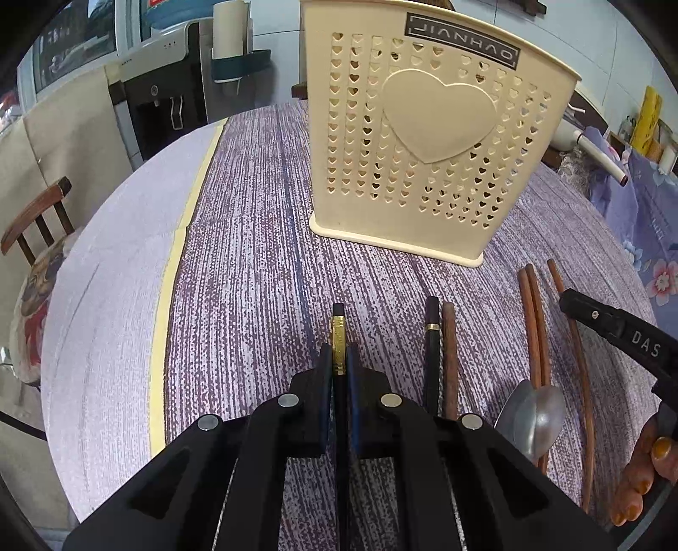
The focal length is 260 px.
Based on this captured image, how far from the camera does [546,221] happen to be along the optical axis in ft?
0.744

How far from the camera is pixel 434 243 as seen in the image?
167mm

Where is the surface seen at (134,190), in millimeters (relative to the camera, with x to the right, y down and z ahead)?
(-240, -110, 218)

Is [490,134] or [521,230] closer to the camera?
[490,134]

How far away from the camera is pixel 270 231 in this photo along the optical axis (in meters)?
0.180

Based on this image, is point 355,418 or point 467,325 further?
point 467,325

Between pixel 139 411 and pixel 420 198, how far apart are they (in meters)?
0.201

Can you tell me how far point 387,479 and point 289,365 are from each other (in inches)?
2.94

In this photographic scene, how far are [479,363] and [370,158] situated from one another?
5.10 inches

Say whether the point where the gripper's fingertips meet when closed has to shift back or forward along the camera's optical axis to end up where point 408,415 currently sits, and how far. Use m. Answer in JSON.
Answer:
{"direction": "back", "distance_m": 0.061}

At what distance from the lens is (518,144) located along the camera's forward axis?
9.5 centimetres

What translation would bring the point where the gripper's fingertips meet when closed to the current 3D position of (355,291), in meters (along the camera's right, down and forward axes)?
(0.009, -0.031, 0.023)

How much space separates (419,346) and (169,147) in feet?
1.328

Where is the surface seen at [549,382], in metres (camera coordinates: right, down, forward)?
(0.134, 0.062, 0.117)

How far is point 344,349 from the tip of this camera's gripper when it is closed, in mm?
11

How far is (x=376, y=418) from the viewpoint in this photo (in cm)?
7.2

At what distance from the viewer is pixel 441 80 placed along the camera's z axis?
0.083 m

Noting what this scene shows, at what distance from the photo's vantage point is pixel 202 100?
46.3cm

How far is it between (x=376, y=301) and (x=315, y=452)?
3.91 inches

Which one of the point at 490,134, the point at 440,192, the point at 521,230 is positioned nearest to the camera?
the point at 490,134

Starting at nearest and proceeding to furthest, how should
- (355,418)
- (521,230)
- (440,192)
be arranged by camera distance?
(355,418), (440,192), (521,230)

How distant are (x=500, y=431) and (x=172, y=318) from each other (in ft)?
0.630

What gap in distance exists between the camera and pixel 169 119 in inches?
19.73

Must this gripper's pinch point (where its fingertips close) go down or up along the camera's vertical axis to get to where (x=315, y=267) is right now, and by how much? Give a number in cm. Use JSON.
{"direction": "up", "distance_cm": 4.6}

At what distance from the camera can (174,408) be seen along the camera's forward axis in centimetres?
10.3

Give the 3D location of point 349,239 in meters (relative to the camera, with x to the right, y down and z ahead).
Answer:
(0.007, -0.031, 0.177)
